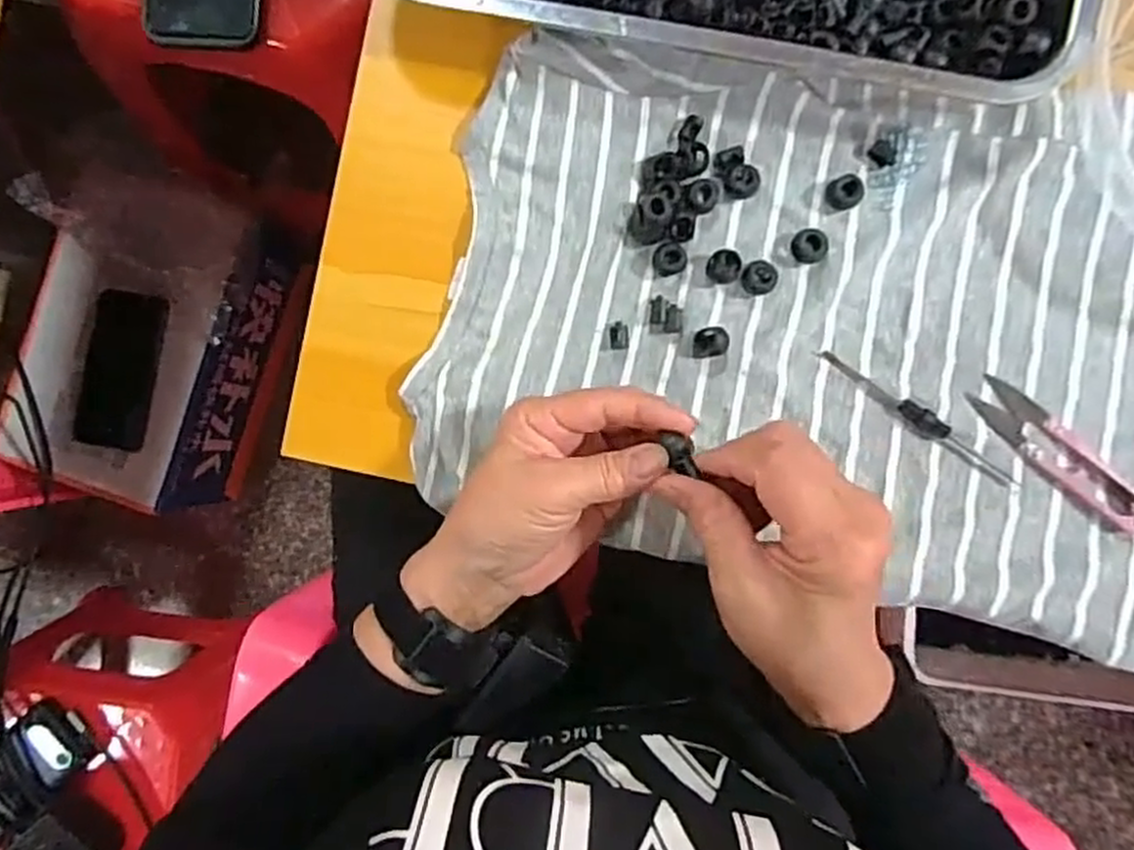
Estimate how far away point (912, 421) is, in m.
0.388
